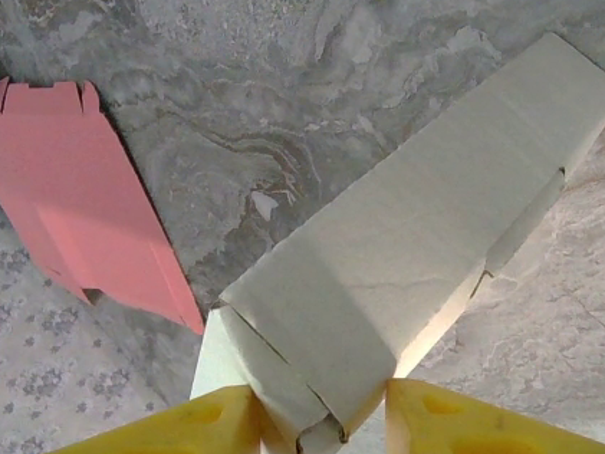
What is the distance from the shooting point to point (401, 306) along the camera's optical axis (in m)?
0.099

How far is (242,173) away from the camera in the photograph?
316 mm

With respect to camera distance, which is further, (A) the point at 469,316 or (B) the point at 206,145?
(B) the point at 206,145

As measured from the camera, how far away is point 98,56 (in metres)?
0.360

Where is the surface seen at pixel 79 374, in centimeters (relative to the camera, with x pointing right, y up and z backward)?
(-30.4, -20.1, -78.4)

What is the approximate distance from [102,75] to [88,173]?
107 millimetres

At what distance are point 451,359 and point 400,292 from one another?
0.192m

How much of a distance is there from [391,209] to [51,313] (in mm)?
801

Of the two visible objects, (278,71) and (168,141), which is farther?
(168,141)

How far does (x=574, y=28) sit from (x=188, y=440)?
14.6 centimetres

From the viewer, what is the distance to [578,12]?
149 mm

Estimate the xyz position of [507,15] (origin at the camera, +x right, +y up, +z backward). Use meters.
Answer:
(0.062, 0.064, -0.163)

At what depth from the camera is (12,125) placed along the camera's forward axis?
48.0 cm

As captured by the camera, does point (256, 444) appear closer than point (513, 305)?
Yes

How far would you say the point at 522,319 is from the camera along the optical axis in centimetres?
22.8

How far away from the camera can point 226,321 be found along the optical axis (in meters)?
0.094

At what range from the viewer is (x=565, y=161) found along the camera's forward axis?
0.418 feet

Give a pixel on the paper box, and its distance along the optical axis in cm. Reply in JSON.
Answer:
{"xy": [418, 255], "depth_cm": 10.5}
